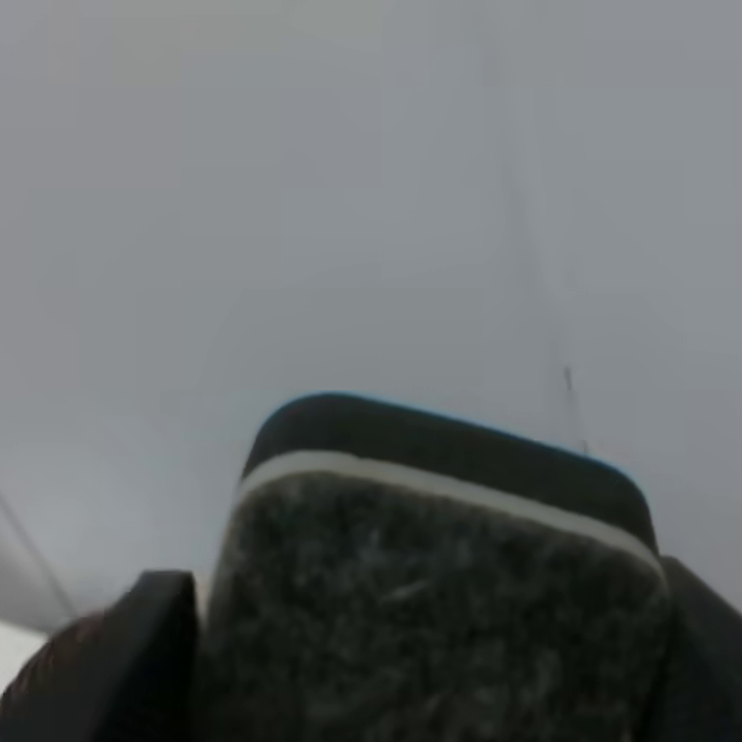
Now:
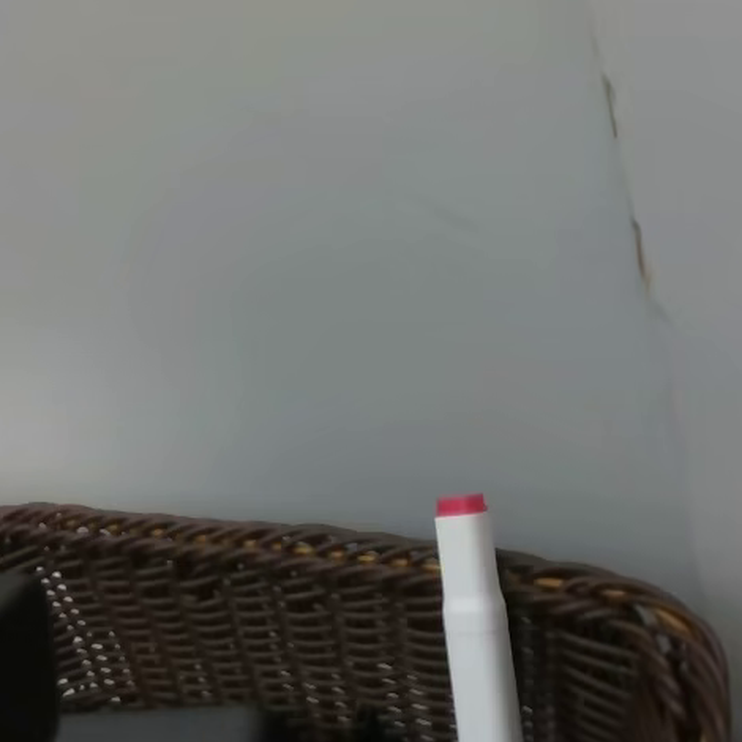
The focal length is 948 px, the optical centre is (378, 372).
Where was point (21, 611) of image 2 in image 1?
on the gripper
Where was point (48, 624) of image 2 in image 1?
on the gripper
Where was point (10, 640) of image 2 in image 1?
on the gripper
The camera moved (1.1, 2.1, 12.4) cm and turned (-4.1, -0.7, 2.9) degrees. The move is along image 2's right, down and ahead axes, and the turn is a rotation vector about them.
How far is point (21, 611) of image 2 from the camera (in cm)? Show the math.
Match in image 1: it moves with the camera, so can't triangulate
Depth by eye ≈ 10.9 cm
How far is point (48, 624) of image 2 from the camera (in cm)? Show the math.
Match in image 1: it moves with the camera, so can't triangulate
Depth by eye ≈ 12.0 cm
